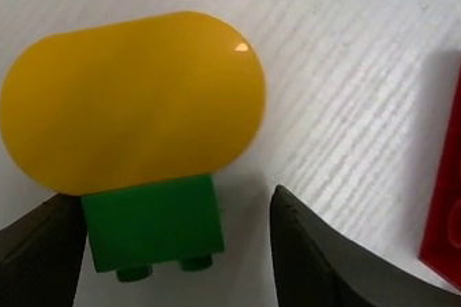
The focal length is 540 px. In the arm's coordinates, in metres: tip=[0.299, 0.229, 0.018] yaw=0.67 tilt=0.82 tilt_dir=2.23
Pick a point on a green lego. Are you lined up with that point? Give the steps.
Green lego: at (147, 225)
Spot straight below the gripper: (175, 198)
Gap right in the image: about -0.005 m
Gap up in the image: about -0.002 m
Image right, in the arm's axes = (cos(yaw), sin(yaw)) = (cos(0.67), sin(0.67)) = (0.784, 0.621)
Image up, in the arm's axes = (-sin(yaw), cos(yaw)) = (-0.621, 0.784)
Move = gap right * image right + gap up * image up = -0.005 * (0.784, 0.621) + (-0.002) * (-0.621, 0.784) = (-0.003, -0.005) m
New position = tip + move = (0.299, 0.229) + (-0.003, -0.005) = (0.296, 0.224) m
Length of the move = sqrt((-0.003)^2 + (-0.005)^2) = 0.006 m
Lined up (within 0.02 m)? 0.006 < 0.02, so yes
